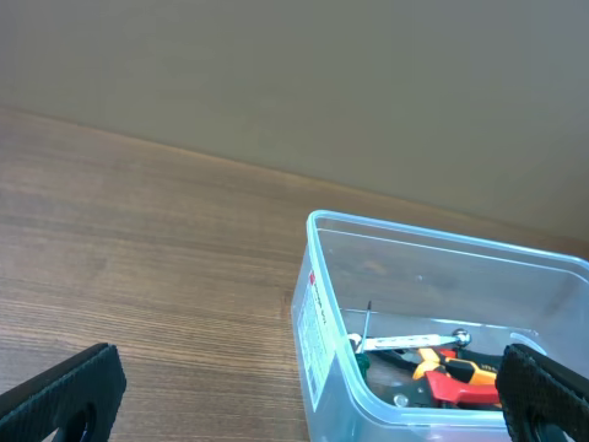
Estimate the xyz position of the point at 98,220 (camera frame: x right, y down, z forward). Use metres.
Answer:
(-0.193, -0.001, 0.401)

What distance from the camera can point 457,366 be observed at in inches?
12.93

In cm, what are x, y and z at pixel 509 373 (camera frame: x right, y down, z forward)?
(5.0, 3.5, 8.9)

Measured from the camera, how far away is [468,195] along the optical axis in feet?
2.206

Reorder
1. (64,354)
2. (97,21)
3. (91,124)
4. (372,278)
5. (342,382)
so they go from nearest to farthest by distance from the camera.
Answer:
(342,382), (64,354), (372,278), (97,21), (91,124)

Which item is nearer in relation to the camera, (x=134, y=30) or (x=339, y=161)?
(x=134, y=30)

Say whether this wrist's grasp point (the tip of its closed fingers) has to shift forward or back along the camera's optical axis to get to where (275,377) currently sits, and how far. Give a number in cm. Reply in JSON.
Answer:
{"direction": "forward", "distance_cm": 20.1}

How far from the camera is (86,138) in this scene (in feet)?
1.785

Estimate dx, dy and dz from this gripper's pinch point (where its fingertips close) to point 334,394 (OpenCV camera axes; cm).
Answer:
(1.8, 6.1, 12.1)

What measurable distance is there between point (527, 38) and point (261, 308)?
52.4cm

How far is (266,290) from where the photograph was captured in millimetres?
379

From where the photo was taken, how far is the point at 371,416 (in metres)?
0.183

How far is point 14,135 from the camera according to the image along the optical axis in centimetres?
49.8

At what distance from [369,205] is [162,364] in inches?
15.91

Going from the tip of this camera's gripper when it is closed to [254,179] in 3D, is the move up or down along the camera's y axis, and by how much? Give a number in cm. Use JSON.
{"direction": "up", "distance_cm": 9.3}

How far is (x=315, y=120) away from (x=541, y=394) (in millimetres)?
550

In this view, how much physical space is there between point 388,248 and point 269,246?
145mm

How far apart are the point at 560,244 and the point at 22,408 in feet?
2.641

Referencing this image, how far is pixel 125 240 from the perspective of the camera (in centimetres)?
38.7

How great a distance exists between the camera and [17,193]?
404mm

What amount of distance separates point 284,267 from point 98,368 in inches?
13.04

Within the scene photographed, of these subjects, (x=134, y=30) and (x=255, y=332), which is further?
(x=134, y=30)

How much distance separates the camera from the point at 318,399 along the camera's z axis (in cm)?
24.7

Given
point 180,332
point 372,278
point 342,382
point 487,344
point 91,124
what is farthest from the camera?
point 91,124

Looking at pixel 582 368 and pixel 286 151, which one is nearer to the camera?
pixel 582 368

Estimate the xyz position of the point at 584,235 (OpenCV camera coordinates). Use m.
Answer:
(0.554, 0.027, 0.728)

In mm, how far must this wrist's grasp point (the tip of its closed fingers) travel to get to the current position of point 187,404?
201
